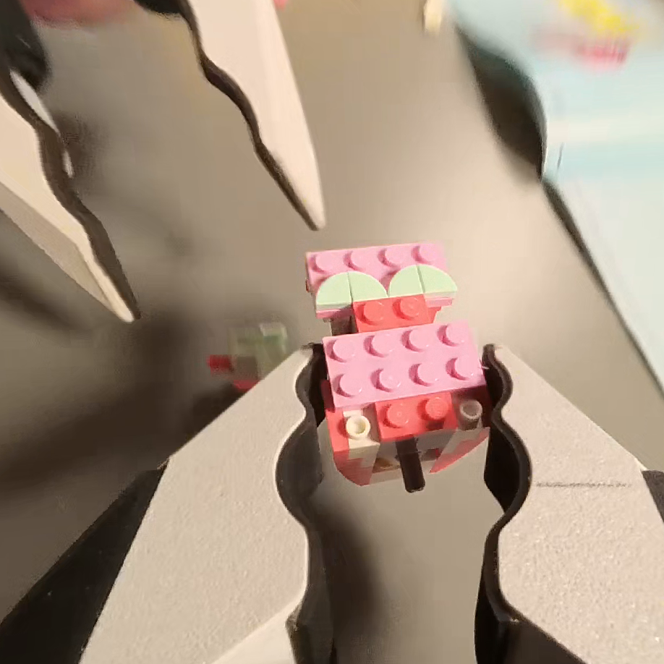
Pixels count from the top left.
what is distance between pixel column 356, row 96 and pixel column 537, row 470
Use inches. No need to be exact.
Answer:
9
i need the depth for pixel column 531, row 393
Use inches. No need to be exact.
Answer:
4
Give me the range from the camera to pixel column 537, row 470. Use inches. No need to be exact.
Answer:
3
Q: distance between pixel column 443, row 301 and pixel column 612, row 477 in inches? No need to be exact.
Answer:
2
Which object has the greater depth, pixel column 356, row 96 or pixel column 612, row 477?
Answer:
pixel column 356, row 96
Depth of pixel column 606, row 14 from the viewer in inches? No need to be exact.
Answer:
13
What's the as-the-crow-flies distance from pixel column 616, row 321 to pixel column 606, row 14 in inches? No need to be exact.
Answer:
8
